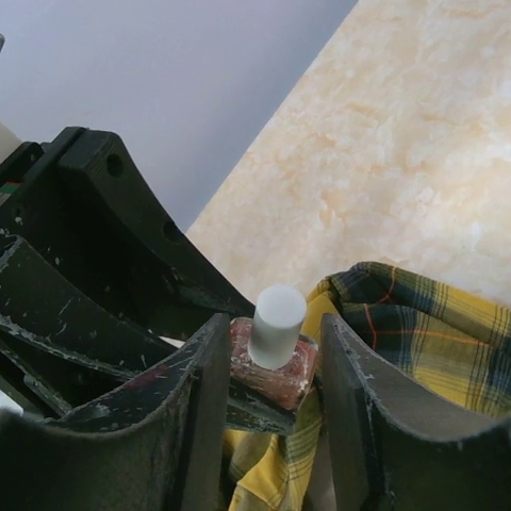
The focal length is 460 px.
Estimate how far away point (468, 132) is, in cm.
42.8
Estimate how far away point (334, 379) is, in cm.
10.0
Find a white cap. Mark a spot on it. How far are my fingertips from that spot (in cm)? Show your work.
Where the fingertips would meet: at (276, 322), depth ≈ 14.9 cm
White cap: at (280, 311), depth ≈ 13.7 cm
Forward = object depth - fingertip depth = 13.7 - 14.9 = -1.2 cm
Right of the fingertips ≈ 0.2 cm
Down from the fingertips ≈ -0.5 cm
Straight-line distance = √(forward² + right² + down²) = √((-1.2)² + 0.2² + (-0.5)²) = 1.3 cm
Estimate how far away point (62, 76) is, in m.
0.553
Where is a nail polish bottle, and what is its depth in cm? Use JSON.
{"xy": [274, 353], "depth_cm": 15.2}
